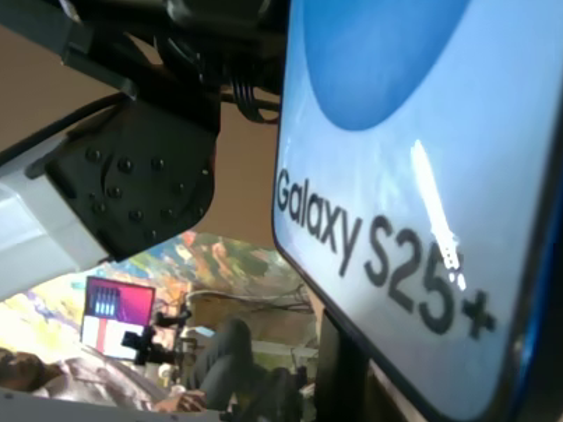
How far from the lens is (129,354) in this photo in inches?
98.39

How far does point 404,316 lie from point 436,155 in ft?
0.058

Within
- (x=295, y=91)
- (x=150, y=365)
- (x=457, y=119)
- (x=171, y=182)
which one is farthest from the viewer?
(x=150, y=365)

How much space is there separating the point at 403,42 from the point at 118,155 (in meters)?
0.172

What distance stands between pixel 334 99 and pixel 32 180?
179mm

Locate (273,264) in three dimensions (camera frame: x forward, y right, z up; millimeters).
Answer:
(2713, -42, -321)

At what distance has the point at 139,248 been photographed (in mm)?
217

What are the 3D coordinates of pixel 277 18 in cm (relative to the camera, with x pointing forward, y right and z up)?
(10.8, -0.1, 4.5)

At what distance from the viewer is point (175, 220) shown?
21.3 cm

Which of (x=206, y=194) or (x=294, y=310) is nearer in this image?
(x=206, y=194)

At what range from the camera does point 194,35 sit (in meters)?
0.118

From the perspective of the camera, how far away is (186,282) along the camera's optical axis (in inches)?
106.81

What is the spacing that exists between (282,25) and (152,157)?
110 mm

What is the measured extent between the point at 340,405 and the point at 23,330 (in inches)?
120.77

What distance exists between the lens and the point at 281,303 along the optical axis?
2648mm

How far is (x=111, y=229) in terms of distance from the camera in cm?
21.4

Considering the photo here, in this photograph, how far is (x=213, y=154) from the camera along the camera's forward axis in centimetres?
20.4

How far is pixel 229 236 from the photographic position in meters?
0.858

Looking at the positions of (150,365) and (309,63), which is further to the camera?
(150,365)

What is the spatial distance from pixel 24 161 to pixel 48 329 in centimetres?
284.7

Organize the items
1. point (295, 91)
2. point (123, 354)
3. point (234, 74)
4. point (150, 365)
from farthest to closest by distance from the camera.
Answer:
1. point (123, 354)
2. point (150, 365)
3. point (234, 74)
4. point (295, 91)

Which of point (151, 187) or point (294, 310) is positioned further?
point (294, 310)

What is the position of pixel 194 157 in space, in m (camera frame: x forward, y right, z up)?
(0.203, -0.037, 0.023)
